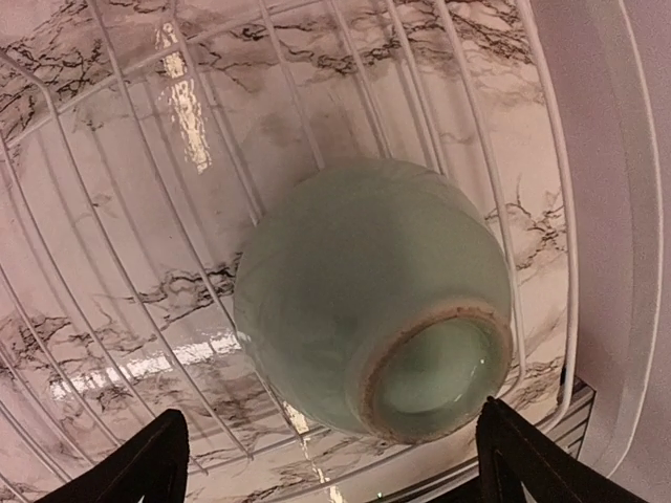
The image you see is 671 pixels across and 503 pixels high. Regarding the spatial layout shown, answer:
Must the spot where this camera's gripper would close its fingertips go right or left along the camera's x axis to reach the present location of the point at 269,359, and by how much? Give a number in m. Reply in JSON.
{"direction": "left", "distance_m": 0.021}

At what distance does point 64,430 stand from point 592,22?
0.418m

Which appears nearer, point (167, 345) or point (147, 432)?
point (147, 432)

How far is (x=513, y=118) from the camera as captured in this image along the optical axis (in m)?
0.173

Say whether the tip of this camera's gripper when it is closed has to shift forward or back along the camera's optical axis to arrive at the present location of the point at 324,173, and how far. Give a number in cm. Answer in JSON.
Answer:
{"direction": "forward", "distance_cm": 4.9}

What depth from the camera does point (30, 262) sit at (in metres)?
0.142

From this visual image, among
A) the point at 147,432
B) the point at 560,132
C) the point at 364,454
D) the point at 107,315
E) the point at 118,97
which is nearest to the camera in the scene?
the point at 147,432

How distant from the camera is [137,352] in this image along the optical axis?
0.166 meters

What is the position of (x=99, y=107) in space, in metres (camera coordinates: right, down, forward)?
(-0.103, -0.064, 0.132)

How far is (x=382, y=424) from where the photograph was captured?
0.097 metres

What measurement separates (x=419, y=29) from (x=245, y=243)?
13.4 cm

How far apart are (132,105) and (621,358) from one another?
350 millimetres

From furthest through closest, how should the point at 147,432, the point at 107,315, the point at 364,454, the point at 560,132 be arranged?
the point at 364,454 > the point at 560,132 > the point at 107,315 > the point at 147,432

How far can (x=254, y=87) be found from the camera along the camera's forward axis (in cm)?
14.5

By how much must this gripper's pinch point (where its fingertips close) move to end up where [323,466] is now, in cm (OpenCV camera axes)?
(-0.3, 9.3, 11.7)

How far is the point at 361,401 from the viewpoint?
93 mm

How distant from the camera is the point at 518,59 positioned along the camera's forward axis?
0.537 ft

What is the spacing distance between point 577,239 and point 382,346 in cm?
19.5

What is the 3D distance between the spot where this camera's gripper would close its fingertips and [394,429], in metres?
0.020

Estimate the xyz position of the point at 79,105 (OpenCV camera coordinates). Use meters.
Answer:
(-0.113, -0.066, 0.130)

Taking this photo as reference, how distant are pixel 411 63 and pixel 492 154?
2.55 inches

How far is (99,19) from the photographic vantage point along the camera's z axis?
120 millimetres

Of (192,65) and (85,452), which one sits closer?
(192,65)

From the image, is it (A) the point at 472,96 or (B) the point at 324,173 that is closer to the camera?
(B) the point at 324,173

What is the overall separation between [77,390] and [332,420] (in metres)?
0.158

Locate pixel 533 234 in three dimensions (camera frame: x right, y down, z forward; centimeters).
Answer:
(12.5, -0.9, 19.4)

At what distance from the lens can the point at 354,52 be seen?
149 mm
